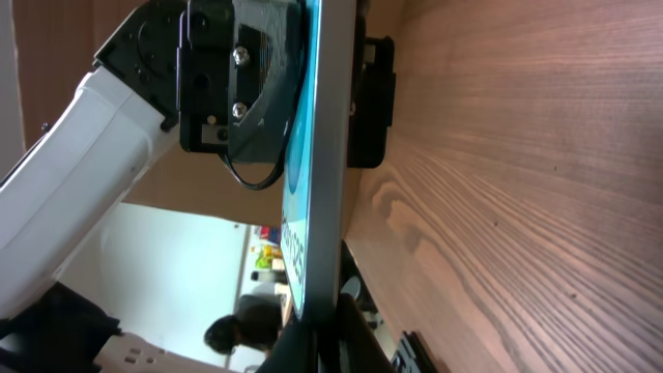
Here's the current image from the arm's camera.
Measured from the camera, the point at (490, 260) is 35.1 centimeters away.
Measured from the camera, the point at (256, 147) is 12.8 centimeters away.
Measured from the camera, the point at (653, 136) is 22.2 centimeters away.
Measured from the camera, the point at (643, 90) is 23.2 centimeters away.
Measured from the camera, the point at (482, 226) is 37.1 centimeters away.
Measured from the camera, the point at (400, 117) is 63.6 centimeters away.
